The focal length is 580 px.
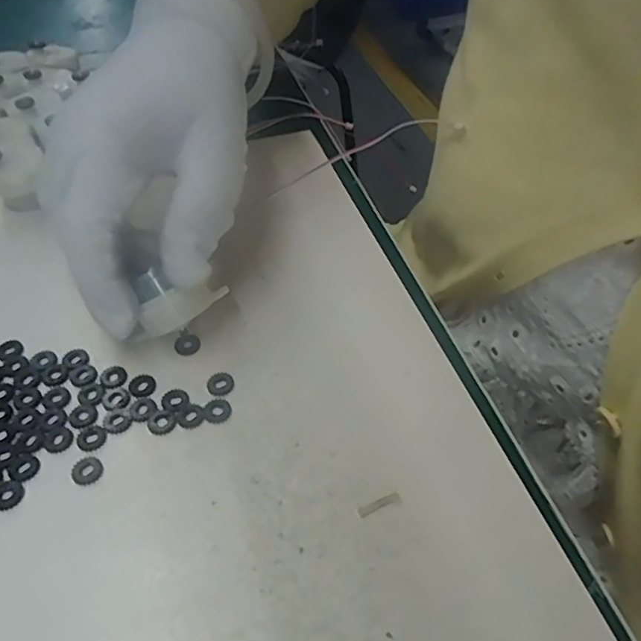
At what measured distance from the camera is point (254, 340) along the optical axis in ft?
0.822

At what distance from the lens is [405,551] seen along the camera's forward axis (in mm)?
188

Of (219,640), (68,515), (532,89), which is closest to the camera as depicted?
(219,640)

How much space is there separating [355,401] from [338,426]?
14mm

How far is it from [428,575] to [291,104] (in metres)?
0.292

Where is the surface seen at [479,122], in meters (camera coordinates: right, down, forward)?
(0.067, -0.083, 0.246)

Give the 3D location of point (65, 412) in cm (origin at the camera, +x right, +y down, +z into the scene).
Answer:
(-10.1, 3.6, 22.8)

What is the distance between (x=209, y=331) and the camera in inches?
10.02

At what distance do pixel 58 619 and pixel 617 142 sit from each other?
0.239 metres

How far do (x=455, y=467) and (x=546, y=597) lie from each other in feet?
0.156

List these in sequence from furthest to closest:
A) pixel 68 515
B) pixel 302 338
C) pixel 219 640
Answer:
pixel 302 338, pixel 68 515, pixel 219 640

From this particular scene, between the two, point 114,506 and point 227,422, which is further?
point 227,422

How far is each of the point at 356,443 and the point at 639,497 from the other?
116 mm

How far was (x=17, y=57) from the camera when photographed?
390 millimetres

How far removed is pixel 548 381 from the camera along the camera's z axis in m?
0.256

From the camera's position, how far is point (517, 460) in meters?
0.208

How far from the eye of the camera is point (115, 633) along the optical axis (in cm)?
17.5

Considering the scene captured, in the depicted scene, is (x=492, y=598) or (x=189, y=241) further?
(x=189, y=241)

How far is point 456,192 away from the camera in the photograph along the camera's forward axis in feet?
0.875

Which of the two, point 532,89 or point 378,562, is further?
point 532,89

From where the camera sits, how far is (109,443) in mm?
219

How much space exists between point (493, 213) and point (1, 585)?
0.226m

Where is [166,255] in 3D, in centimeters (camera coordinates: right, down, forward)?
(-6.0, -2.5, 22.6)
